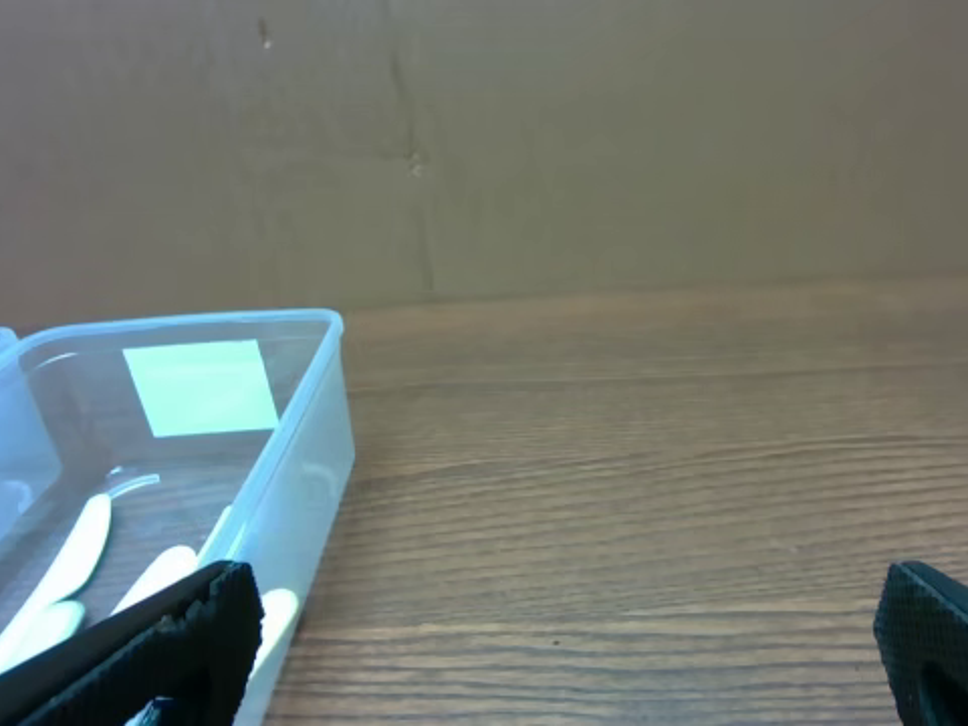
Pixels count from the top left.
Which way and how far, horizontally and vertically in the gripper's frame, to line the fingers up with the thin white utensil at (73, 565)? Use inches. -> 10.1 in to the left and 6.6 in down.
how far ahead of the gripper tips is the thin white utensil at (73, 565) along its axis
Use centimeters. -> Around 19.1 cm.
